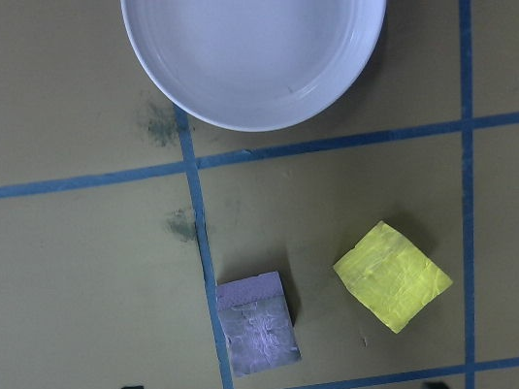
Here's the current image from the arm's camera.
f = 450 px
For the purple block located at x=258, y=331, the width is 0.06 meters.
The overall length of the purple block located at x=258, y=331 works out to 0.08 meters.
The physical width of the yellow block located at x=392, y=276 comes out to 0.08 meters.
